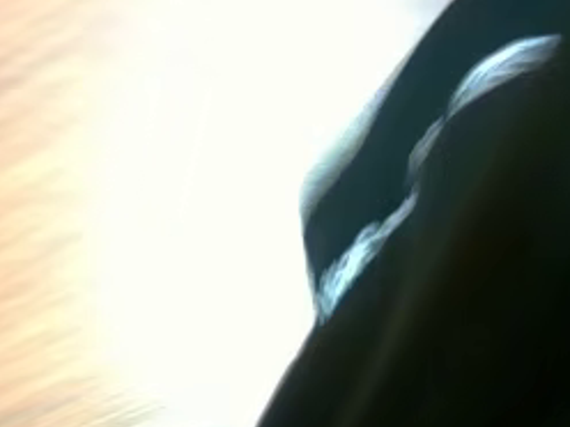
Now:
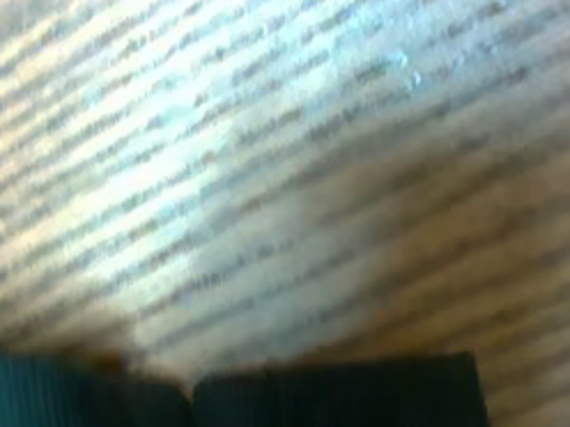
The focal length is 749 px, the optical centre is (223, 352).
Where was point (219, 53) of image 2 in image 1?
out of view
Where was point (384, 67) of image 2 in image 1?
out of view
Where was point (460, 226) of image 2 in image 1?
out of view
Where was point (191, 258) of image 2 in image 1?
out of view
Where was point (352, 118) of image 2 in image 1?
out of view
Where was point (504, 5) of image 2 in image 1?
out of view
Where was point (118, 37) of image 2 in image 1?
out of view
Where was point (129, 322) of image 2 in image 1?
out of view
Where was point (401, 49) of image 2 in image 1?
out of view
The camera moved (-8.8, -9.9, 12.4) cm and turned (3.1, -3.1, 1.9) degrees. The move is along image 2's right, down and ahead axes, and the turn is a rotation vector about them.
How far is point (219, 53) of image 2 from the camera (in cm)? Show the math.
Same point in image 1: out of view, so can't triangulate
Depth by eye ≈ 9.2 cm
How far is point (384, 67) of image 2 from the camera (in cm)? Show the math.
Same point in image 1: out of view, so can't triangulate
Depth by eye ≈ 8.8 cm
